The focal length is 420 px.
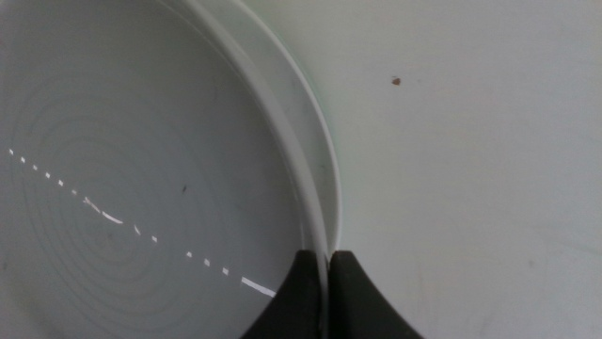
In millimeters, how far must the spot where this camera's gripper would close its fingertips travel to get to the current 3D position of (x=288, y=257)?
41

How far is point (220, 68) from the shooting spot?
14.6 cm

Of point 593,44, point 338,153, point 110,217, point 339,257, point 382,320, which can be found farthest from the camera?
point 338,153

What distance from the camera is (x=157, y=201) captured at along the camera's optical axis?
0.17 m

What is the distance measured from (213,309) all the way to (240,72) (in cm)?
9.1

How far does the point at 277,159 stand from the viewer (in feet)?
0.50

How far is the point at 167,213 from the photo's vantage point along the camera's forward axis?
16.6 cm

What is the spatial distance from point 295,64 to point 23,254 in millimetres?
141

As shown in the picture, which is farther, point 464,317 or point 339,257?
point 464,317

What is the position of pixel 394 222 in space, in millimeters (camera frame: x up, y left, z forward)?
(-24, -42, 191)

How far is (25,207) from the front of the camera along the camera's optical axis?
0.17 meters

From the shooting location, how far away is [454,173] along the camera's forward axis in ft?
0.58

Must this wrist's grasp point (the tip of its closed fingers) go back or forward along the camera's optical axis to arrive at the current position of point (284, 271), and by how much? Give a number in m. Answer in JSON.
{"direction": "forward", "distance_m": 0.040}

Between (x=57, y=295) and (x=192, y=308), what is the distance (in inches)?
2.49

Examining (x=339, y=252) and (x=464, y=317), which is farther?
(x=464, y=317)

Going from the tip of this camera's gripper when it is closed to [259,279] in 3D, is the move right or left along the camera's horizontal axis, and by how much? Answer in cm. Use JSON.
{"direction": "left", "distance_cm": 2.2}

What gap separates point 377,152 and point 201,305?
96mm

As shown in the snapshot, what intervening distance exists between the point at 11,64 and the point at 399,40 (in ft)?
0.50

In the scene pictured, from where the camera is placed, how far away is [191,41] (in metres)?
0.15

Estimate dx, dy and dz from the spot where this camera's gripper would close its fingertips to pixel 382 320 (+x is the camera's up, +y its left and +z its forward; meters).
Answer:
(0.003, -0.009, -0.038)

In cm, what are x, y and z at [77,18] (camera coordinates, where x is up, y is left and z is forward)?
(5.4, 8.1, 15.5)

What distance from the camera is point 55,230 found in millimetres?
176

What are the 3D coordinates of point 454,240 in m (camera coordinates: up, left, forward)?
(-0.031, -0.066, 0.184)

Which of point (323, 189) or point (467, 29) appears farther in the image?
point (323, 189)

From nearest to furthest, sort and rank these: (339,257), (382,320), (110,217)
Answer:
(382,320) → (339,257) → (110,217)

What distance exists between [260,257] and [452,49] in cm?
10.9

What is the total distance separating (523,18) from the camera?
0.512 feet
